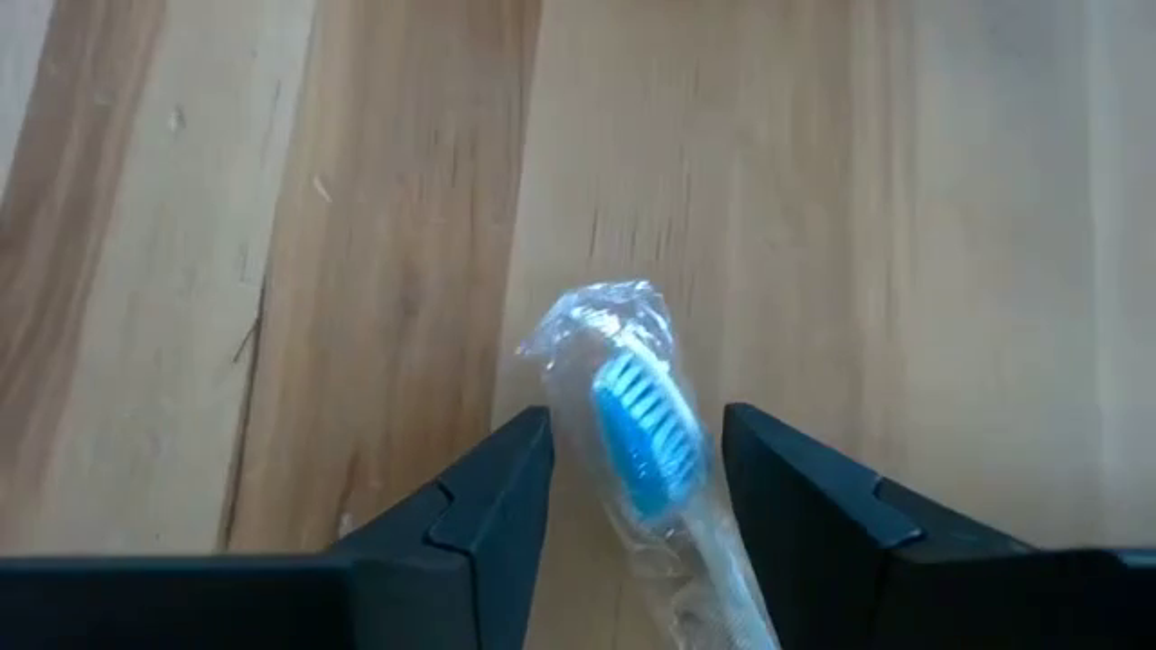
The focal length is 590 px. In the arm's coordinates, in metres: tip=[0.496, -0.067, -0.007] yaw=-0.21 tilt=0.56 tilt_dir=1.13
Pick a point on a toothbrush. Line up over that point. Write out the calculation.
Toothbrush: at (652, 430)
Going straight down, the gripper lands at: (646, 423)
Offset right in the picture: about -0.003 m
Offset up in the picture: about -0.001 m
Picture right, in the arm's axes = (cos(yaw), sin(yaw)) = (cos(-0.21), sin(-0.21)) = (0.978, -0.208)
Picture up, in the arm's axes = (-sin(yaw), cos(yaw)) = (0.208, 0.978)
Move = offset right * picture right + offset up * picture up = -0.003 * (0.978, -0.208) + (-0.001) * (0.208, 0.978) = (-0.003, 0.000) m
Target = tip + move = (0.496, -0.067) + (-0.003, 0.000) = (0.493, -0.067) m
Length of the move = sqrt((-0.003)^2 + 0.000^2) = 0.003 m
Already lined up (within 0.02 m)? 0.003 < 0.02, so yes
